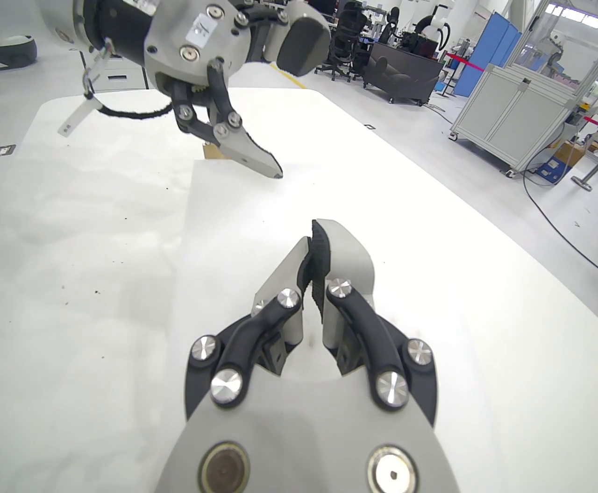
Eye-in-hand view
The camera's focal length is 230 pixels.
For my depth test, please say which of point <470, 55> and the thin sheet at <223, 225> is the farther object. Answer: Point <470, 55>.
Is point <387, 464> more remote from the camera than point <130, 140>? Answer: Nope.
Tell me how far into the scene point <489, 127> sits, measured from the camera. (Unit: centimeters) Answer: Roughly 213.9 cm.
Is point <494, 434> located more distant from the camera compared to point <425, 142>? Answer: Nope.
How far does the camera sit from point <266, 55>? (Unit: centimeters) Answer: Roughly 18.2 cm.
